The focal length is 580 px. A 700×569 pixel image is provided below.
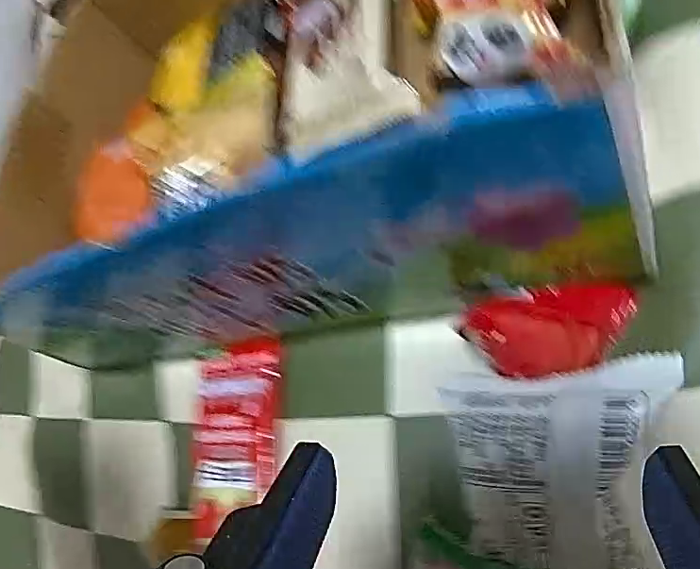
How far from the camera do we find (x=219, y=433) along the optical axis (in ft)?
0.880

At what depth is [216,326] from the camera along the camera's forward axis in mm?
252

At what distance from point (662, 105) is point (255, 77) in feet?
0.635

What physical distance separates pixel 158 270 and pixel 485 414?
0.405 feet

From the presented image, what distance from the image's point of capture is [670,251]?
0.179m

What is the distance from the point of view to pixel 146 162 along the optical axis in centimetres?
30.3

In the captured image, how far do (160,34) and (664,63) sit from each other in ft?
1.176

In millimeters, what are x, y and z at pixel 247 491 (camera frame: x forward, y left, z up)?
(250, 49, -91)

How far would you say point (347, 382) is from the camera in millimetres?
236

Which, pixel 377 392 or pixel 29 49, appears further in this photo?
pixel 29 49

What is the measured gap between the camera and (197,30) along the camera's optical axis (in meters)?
0.333

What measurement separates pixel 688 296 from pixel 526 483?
0.084 meters

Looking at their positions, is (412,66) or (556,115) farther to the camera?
(412,66)

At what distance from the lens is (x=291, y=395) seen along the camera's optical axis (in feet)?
0.819

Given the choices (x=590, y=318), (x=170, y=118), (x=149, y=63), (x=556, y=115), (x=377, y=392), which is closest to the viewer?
(x=556, y=115)

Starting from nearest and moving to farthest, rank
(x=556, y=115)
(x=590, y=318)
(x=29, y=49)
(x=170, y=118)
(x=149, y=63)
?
(x=556, y=115) < (x=590, y=318) < (x=170, y=118) < (x=149, y=63) < (x=29, y=49)

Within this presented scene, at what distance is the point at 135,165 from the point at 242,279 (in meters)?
0.148

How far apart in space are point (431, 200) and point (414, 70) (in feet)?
0.402

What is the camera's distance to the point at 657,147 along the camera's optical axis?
187 millimetres

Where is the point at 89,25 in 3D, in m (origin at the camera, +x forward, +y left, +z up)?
(0.362, 0.197, 0.181)

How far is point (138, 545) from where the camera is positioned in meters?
0.295

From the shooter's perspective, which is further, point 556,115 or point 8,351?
point 8,351

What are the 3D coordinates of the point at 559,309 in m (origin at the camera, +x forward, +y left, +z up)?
(0.195, -0.073, -0.009)
